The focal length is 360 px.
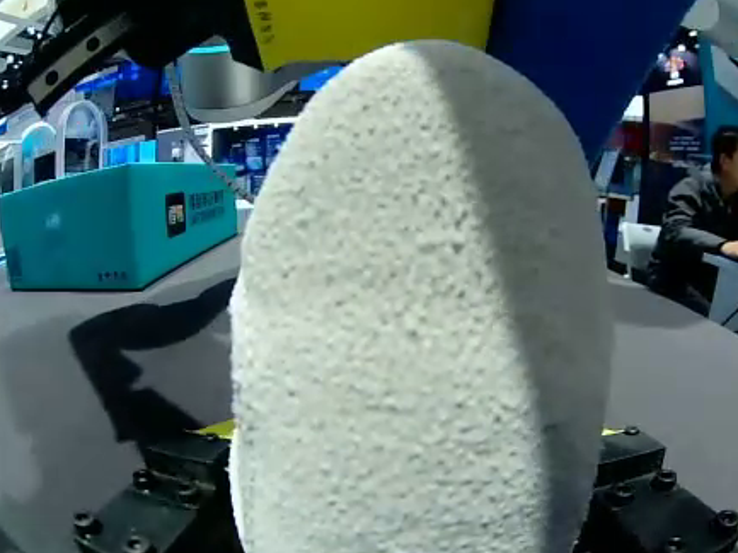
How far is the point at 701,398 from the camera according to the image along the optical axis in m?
0.14

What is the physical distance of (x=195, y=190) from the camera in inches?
19.09

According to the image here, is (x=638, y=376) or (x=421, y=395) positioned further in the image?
(x=638, y=376)

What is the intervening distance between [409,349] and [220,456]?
5.4cm

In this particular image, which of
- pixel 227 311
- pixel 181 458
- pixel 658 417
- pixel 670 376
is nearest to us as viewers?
pixel 181 458

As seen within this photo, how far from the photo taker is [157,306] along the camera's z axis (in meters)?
0.31

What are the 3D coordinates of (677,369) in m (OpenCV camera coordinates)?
(0.213, 0.066, 0.177)

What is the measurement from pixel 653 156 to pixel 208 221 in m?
5.08

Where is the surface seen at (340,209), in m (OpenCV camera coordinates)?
(-0.004, -0.009, 0.049)

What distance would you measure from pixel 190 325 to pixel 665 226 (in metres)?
1.46

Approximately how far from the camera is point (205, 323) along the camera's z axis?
27.6cm

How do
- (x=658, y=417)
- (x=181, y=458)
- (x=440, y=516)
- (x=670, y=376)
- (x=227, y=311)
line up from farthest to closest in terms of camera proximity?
(x=227, y=311)
(x=670, y=376)
(x=658, y=417)
(x=181, y=458)
(x=440, y=516)

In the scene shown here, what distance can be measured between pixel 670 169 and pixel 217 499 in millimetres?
5065

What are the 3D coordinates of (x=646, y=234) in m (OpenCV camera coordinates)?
(1.353, -0.219, 1.384)

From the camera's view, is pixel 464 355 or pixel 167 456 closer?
pixel 464 355

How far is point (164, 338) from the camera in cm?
24.6

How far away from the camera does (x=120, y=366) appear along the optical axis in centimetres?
20.1

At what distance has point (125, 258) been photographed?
13.31 inches

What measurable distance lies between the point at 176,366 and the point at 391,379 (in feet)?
0.70

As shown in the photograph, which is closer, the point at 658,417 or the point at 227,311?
the point at 658,417

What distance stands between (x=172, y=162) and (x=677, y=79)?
17.813ft

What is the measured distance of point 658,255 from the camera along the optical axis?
44.19 inches

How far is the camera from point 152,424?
151 millimetres
